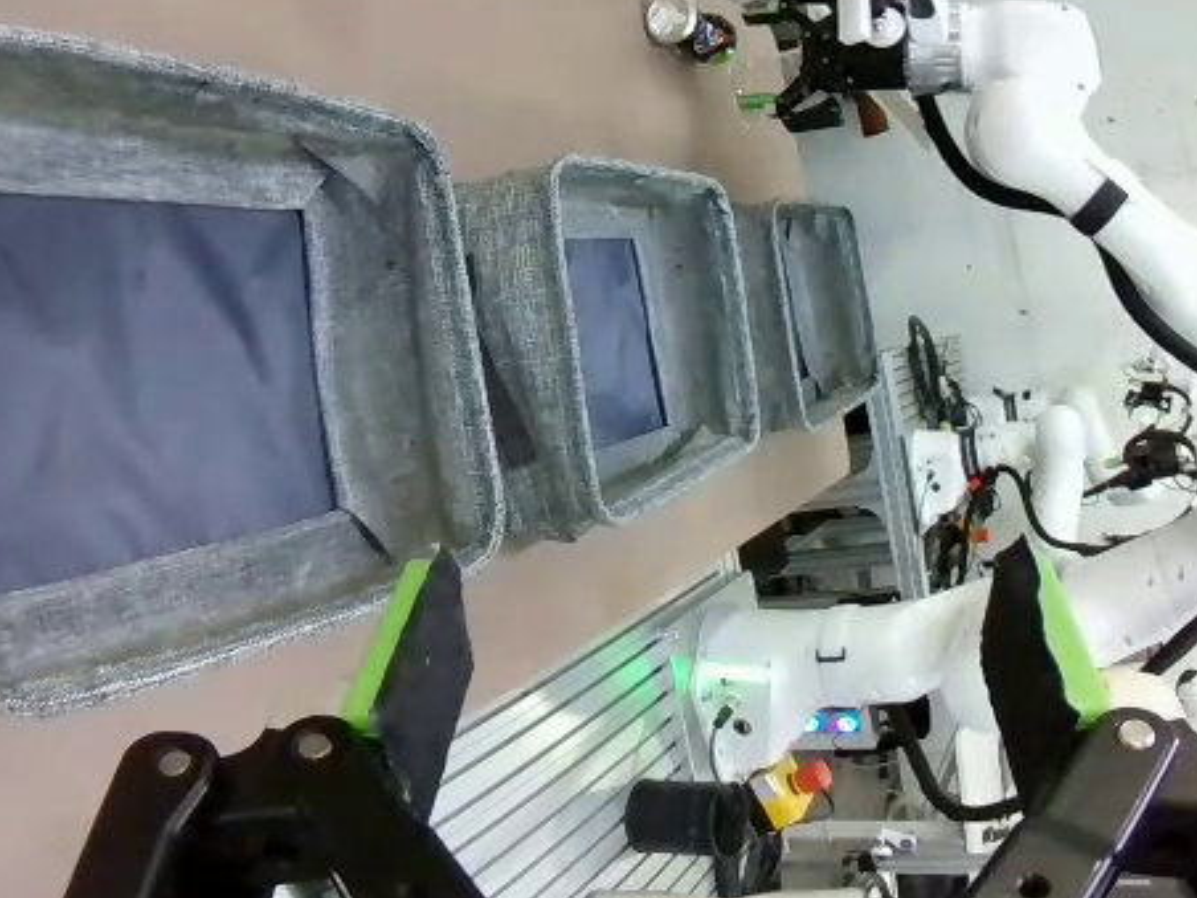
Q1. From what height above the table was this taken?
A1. The camera is at 37.3 cm.

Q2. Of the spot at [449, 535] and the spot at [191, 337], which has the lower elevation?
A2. It's the spot at [191, 337].

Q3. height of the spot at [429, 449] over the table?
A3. Its height is 4.2 cm.

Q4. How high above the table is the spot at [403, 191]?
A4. Its height is 5.1 cm.

